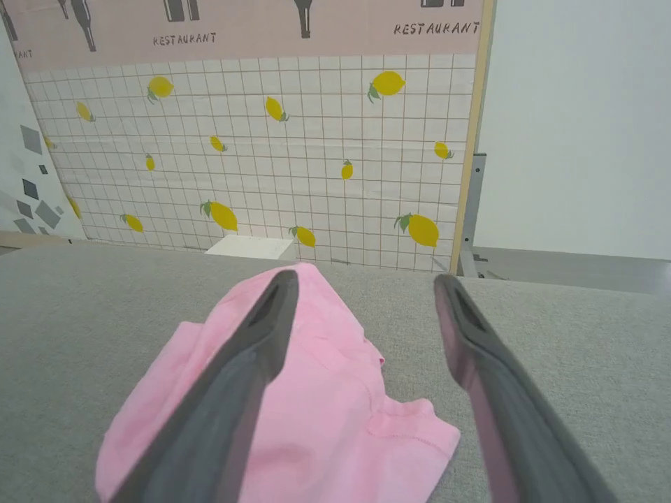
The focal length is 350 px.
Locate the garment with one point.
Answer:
(325, 411)

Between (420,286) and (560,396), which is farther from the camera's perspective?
(420,286)

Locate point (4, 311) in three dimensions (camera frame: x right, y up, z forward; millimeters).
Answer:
(-368, -67, 388)

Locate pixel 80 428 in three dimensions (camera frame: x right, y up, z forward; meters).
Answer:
(-0.181, -0.126, 0.248)

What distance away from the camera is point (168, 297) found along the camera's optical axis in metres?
0.391

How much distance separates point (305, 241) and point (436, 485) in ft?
2.792

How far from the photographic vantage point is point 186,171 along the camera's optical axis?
101.3 centimetres

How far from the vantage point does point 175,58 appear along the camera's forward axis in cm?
86.7

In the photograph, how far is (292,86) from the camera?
82.7 cm

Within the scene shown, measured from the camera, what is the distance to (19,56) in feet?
3.195

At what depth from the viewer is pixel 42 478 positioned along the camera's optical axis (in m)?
0.219

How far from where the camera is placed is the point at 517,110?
87.2 centimetres

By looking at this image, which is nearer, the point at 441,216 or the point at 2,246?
the point at 441,216

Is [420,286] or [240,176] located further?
[240,176]

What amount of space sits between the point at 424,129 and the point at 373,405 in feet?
2.314

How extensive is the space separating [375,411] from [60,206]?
4.609ft

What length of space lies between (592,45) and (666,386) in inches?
33.97

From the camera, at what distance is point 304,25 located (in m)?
0.761
